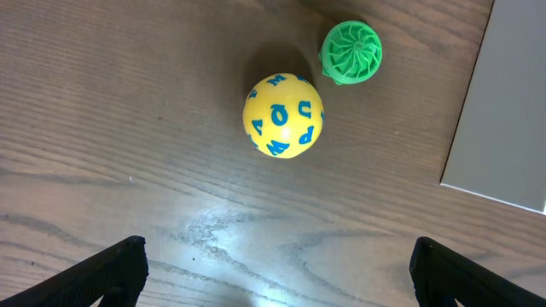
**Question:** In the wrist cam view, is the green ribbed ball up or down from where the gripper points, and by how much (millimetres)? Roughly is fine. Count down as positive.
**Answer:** -47

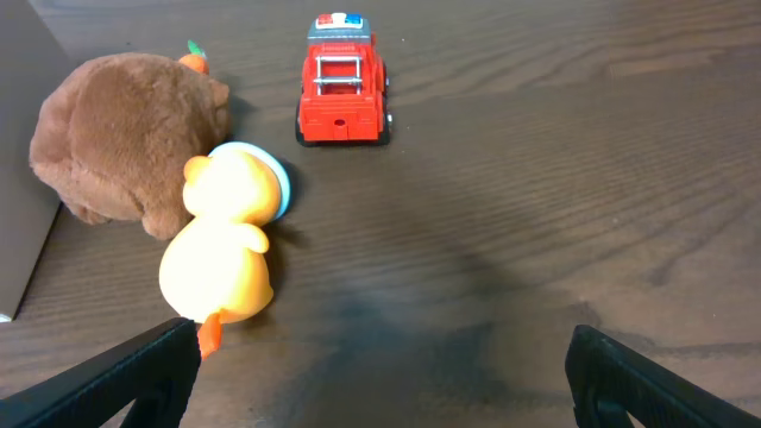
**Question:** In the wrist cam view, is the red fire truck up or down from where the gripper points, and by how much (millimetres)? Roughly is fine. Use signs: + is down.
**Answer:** -46

